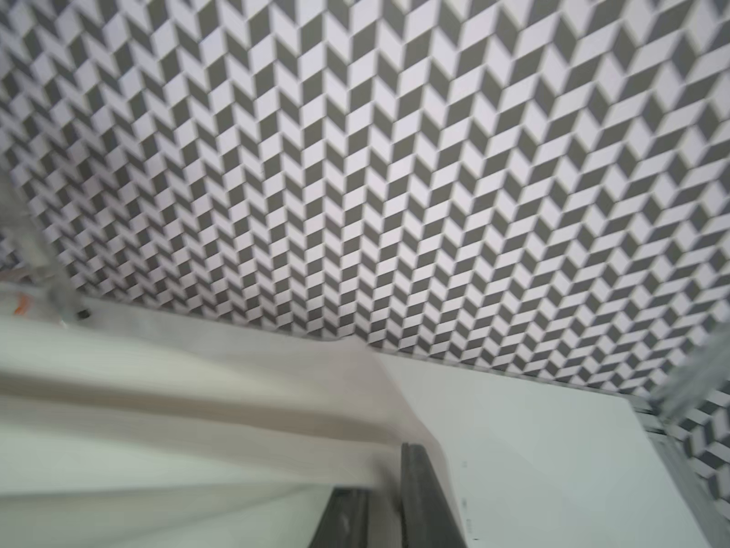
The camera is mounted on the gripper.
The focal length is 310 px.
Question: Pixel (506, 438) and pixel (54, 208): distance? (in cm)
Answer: 69.4 centimetres.

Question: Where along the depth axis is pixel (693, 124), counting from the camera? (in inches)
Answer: 11.3 inches.

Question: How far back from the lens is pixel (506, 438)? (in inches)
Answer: 15.1 inches.

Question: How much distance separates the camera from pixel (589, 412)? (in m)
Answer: 0.434 metres.

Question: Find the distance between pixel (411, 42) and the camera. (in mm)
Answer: 277 millimetres.

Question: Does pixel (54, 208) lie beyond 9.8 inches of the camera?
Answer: Yes.

